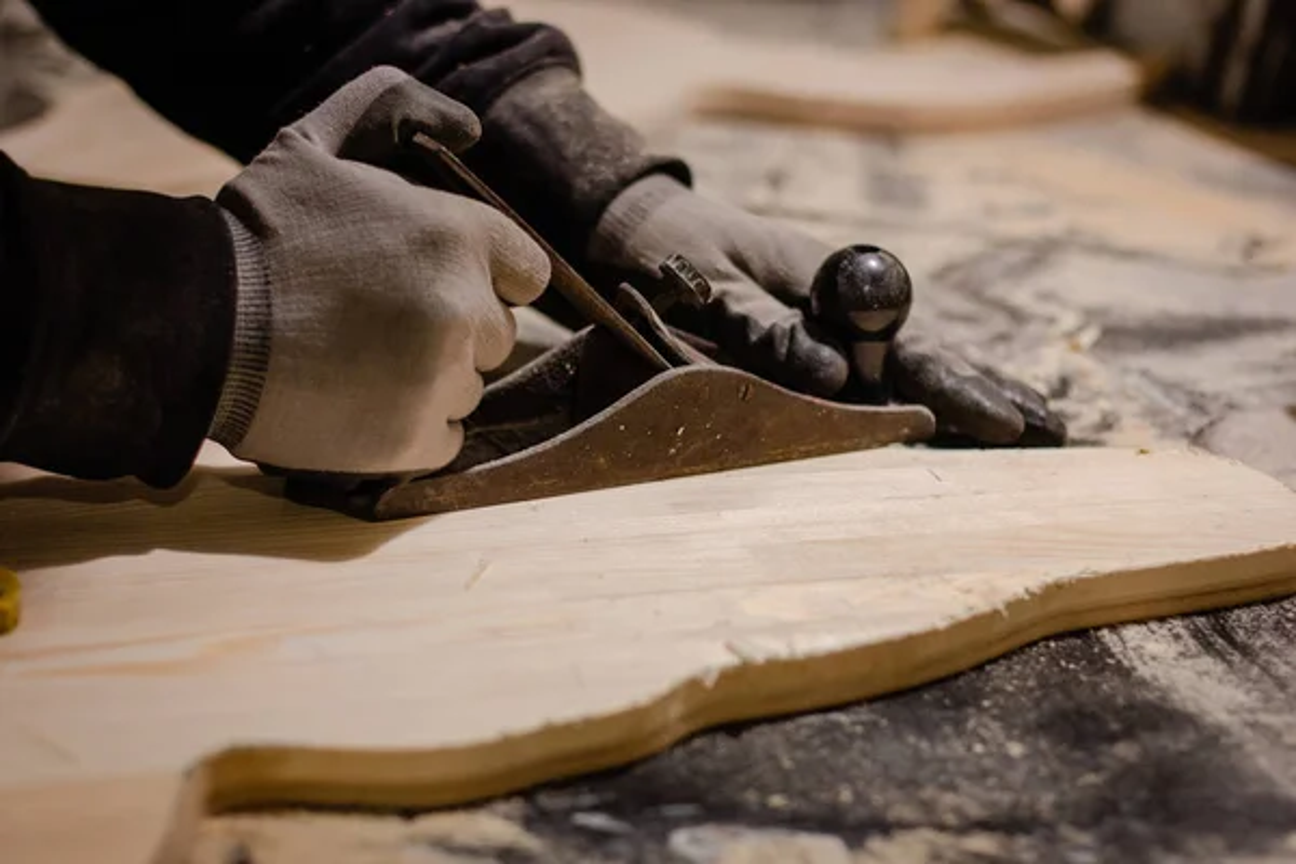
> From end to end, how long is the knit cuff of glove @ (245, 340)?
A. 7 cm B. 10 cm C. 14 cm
A.
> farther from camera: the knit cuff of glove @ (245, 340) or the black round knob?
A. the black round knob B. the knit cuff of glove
A.
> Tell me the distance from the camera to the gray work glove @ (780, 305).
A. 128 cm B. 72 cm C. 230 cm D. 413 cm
B.
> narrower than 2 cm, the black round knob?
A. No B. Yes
A.
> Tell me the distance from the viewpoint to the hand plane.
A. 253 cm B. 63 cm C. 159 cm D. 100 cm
B.
